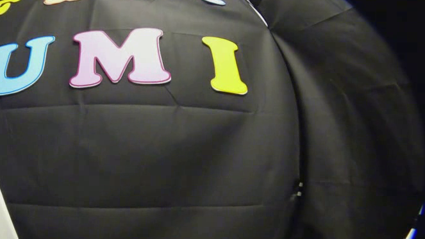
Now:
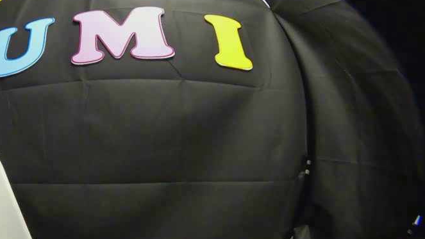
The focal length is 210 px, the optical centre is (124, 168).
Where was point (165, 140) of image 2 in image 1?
[159, 166]
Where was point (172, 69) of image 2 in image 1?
[168, 95]
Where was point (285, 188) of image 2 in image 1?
[277, 210]
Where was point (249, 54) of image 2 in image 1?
[245, 78]
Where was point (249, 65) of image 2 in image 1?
[244, 89]
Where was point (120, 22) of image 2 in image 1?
[119, 44]
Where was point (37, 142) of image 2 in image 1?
[33, 164]
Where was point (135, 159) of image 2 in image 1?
[129, 184]
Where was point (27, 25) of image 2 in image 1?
[28, 43]
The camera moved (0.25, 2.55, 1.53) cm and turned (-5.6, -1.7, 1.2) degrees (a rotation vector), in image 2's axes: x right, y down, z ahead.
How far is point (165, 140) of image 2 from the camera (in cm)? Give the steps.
Same point in image 1: (159, 166)
Lens distortion: too large to triangulate
Depth: about 65.2 cm
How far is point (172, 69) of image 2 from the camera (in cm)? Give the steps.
Same point in image 1: (168, 95)
Lens distortion: too large to triangulate
Depth: about 62.6 cm
